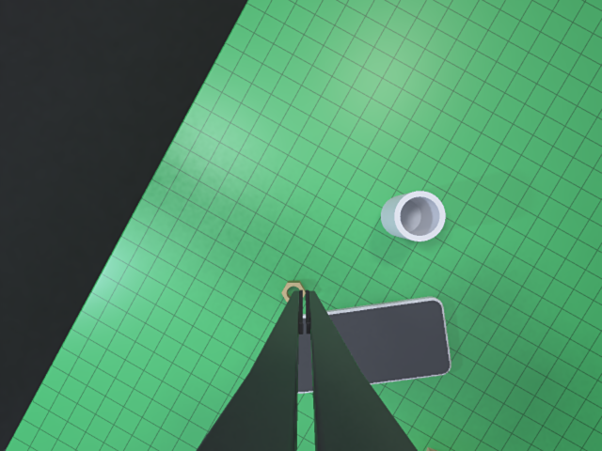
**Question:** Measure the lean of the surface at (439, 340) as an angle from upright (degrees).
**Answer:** 90

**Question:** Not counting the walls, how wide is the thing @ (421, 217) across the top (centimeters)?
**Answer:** 3.1

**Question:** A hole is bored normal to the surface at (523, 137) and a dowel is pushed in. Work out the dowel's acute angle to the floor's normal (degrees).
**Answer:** 0

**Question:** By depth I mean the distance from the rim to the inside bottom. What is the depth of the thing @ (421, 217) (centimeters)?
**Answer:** 4.3

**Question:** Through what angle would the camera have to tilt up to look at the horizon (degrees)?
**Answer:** 88

